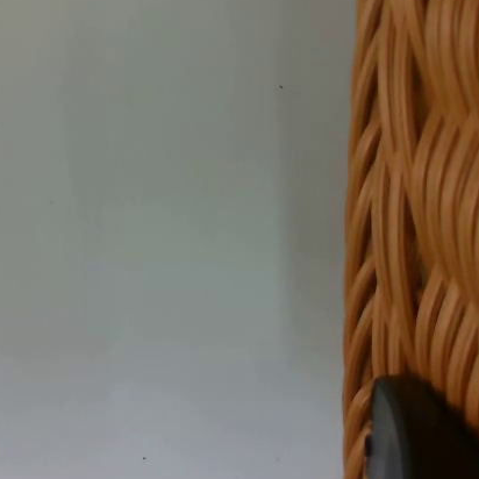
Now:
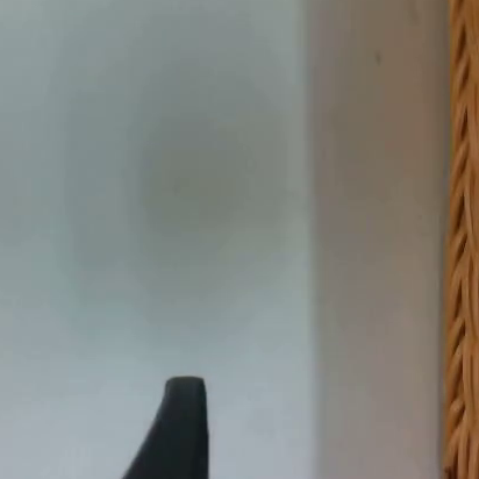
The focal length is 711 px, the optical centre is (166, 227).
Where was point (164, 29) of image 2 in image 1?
out of view
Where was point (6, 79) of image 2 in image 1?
out of view
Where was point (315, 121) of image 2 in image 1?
out of view
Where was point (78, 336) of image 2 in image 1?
out of view
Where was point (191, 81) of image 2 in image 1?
out of view
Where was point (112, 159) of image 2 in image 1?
out of view
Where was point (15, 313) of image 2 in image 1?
out of view
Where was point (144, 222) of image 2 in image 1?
out of view
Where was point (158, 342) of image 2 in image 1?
out of view
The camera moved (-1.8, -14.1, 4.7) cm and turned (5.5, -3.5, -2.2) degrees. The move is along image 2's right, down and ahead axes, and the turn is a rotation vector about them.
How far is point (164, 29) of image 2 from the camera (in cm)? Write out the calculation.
Same point in image 1: out of view, so can't triangulate
Depth ≈ 20.3 cm
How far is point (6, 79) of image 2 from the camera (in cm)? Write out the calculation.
Same point in image 1: out of view, so can't triangulate
Depth ≈ 19.1 cm
